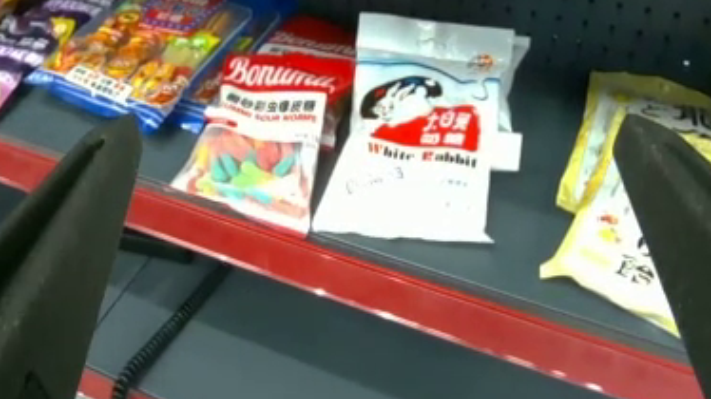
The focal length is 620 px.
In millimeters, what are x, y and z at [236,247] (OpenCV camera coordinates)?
(-99, 40, 521)

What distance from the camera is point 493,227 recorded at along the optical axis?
0.51 m

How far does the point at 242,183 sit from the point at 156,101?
12.2 cm

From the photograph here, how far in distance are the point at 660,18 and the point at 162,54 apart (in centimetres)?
47.2

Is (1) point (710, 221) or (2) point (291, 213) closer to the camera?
(1) point (710, 221)

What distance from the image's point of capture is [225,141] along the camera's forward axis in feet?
1.77

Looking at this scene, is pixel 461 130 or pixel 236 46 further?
pixel 236 46

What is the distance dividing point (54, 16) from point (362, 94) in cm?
38.9

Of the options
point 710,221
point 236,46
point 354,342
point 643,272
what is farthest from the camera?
point 354,342

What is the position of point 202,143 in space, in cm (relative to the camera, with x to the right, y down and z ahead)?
(-13.6, -5.0, 54.5)

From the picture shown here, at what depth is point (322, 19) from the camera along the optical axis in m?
0.70

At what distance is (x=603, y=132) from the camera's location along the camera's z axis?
551 mm

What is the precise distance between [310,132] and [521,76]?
247 mm

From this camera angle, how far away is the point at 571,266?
461mm

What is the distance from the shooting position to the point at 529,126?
1.921 feet

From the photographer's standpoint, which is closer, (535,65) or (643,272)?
(643,272)

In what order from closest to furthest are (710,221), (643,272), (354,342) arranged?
(710,221)
(643,272)
(354,342)

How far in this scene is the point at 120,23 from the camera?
24.87 inches

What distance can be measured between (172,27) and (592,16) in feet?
1.36

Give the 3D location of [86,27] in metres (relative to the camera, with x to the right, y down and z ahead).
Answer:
(-0.280, -0.179, 0.627)

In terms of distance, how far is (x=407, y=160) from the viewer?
511mm

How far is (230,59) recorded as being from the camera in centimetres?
58.0

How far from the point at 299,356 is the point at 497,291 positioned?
1.509 feet
